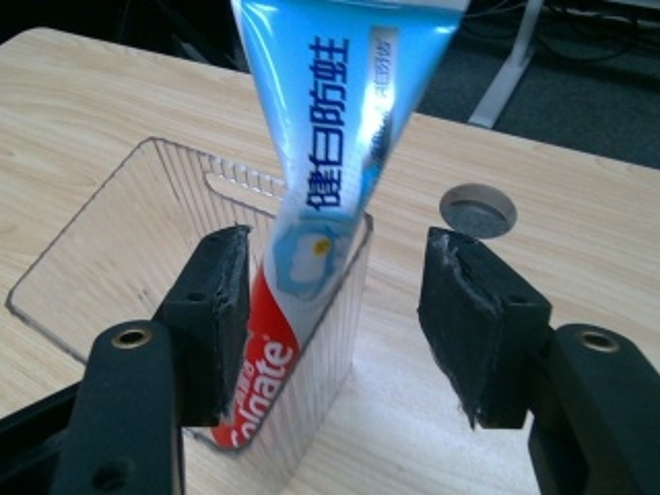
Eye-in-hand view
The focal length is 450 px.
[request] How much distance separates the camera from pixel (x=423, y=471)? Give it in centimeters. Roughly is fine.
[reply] 21 centimeters.
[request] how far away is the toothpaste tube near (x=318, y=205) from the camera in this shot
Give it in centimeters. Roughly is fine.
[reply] 12 centimeters.
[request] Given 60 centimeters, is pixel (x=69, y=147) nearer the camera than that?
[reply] Yes.
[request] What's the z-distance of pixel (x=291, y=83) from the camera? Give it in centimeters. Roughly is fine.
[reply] 11 centimeters.
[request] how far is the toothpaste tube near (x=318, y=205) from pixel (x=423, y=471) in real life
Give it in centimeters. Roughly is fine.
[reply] 16 centimeters.
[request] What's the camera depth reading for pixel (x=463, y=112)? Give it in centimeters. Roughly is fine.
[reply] 137 centimeters.
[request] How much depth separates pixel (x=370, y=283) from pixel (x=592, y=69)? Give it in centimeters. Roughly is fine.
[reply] 120 centimeters.
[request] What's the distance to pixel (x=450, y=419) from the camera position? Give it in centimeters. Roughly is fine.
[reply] 23 centimeters.
